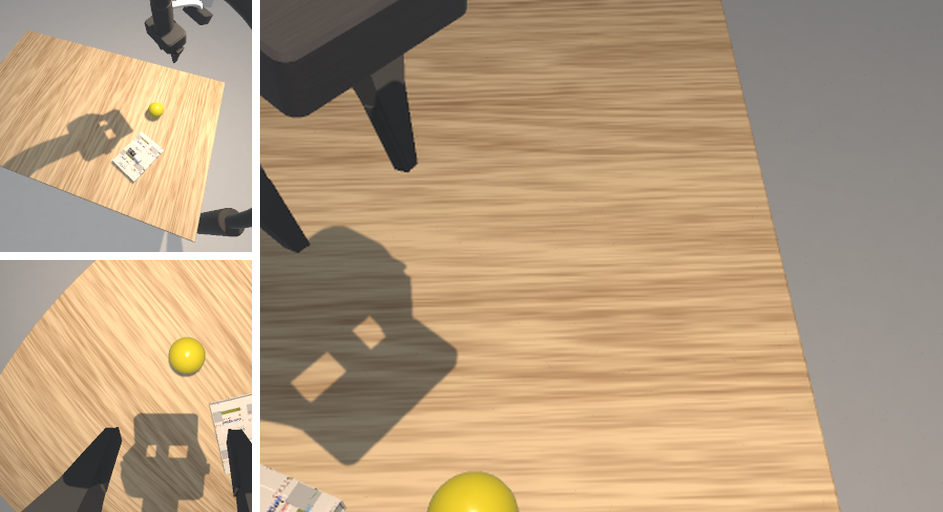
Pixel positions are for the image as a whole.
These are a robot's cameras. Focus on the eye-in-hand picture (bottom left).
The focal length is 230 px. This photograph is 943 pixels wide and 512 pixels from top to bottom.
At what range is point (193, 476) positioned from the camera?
0.49 metres

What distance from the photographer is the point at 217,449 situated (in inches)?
18.16

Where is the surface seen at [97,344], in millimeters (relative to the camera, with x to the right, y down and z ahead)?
(-62, -85, 480)

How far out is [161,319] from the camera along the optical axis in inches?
17.00

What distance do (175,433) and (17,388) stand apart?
1.348 feet

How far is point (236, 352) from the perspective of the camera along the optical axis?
0.41 m

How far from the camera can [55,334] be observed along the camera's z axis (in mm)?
503

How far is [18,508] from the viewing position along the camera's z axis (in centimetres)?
71.5

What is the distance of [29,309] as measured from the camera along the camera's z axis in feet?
5.17

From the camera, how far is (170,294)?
0.42m

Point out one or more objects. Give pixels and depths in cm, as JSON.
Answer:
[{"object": "book", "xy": [246, 419], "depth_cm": 41.4}, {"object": "ball", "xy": [186, 355], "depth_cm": 37.0}]

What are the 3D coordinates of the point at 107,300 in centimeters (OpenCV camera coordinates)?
(-4.4, -17.1, 45.3)
